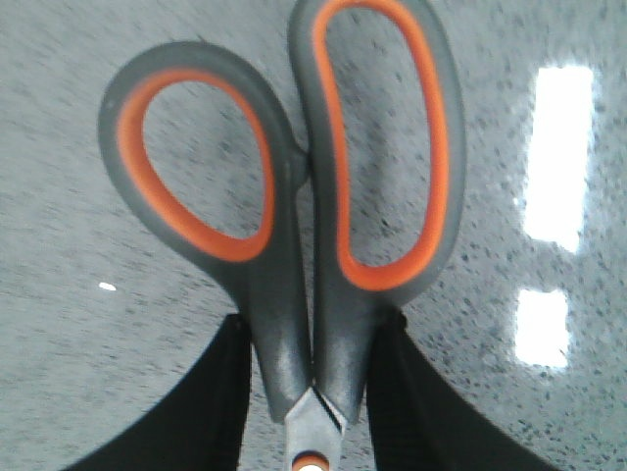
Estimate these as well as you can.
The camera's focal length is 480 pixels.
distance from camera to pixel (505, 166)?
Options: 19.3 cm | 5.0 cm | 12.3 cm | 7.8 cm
19.3 cm

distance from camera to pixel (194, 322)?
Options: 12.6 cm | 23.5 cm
23.5 cm

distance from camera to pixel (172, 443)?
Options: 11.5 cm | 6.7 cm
6.7 cm

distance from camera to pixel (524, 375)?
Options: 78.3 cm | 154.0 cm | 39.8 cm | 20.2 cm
20.2 cm

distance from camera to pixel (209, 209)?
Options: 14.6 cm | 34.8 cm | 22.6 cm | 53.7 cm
22.6 cm

